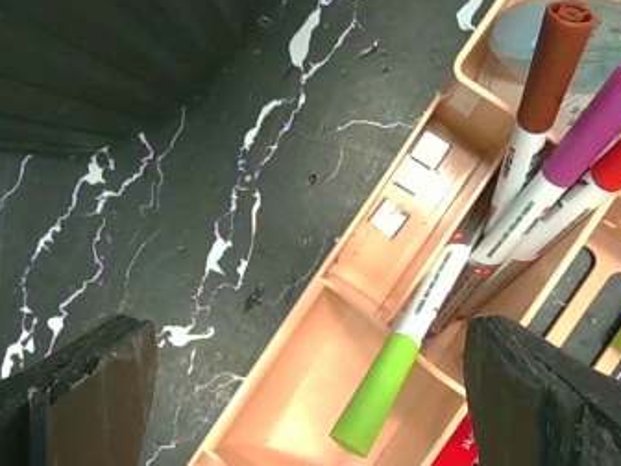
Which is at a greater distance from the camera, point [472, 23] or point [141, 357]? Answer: Point [472, 23] is further away.
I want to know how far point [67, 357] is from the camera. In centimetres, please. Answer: Somewhere near 11.1 centimetres.
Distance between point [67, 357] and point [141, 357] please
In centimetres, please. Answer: Around 2.5 centimetres, point to point.
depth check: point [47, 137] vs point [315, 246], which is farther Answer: Probably point [315, 246].
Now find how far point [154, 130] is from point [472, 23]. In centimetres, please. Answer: It comes to 14.6 centimetres.
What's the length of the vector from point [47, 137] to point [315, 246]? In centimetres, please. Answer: ~12.1 centimetres
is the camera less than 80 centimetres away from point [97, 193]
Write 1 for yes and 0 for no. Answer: 1
